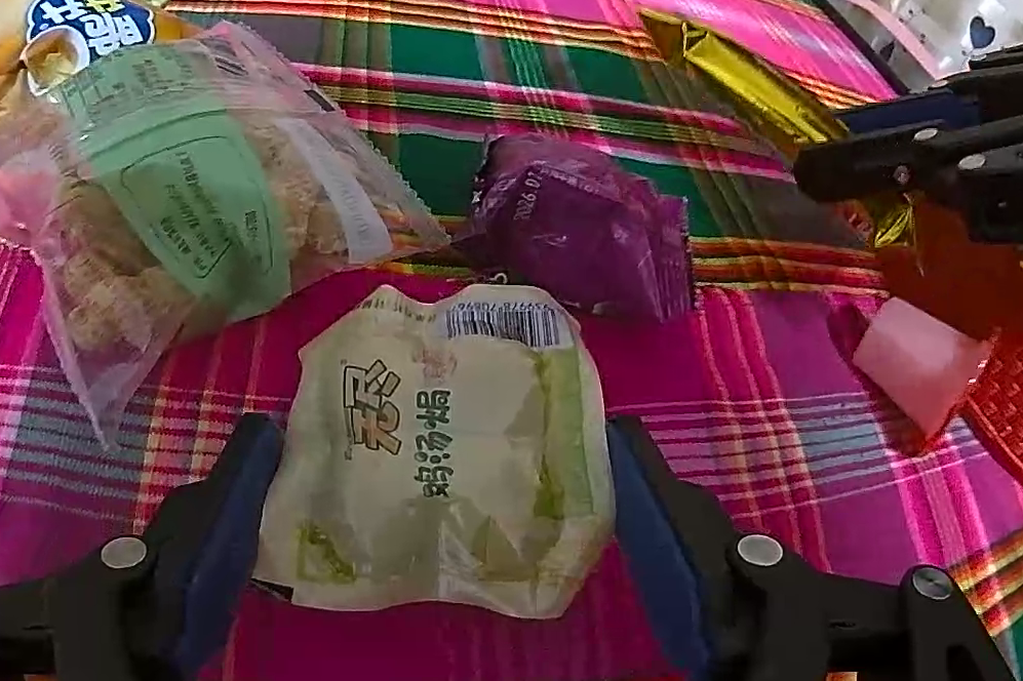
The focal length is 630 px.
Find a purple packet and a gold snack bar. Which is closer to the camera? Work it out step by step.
Purple packet: at (583, 225), depth ≈ 15.0 cm
Gold snack bar: at (737, 86), depth ≈ 17.8 cm
Comparison: 15.0 < 17.8
Closer: purple packet
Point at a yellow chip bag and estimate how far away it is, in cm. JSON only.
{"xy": [60, 40], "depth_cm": 14.0}
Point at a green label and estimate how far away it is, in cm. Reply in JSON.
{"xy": [193, 214], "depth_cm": 11.5}
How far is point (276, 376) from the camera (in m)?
0.142
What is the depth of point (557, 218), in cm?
15.1
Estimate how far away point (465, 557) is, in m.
0.103
